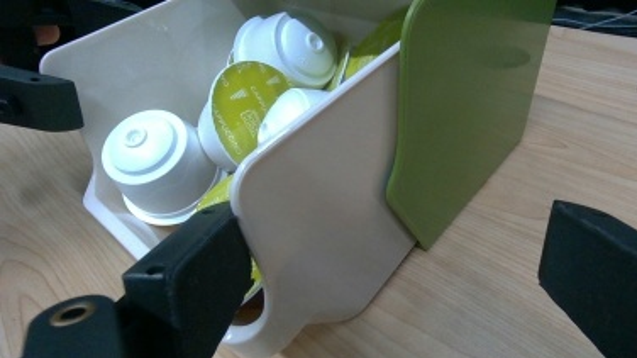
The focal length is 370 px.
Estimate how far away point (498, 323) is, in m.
0.167
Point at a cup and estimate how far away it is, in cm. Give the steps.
Pixel: (158, 165)
Edge pixels: (121, 191), (198, 142)
Size in the image = √((198 - 121)² + (191 - 142)²) = 91 px
Actual size ≈ 3.9 cm
Depth = focal length · actual size / size in the image = 370 · 3.9 / 91 = 15.9 cm
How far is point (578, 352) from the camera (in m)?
0.154
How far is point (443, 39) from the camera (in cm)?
12.0
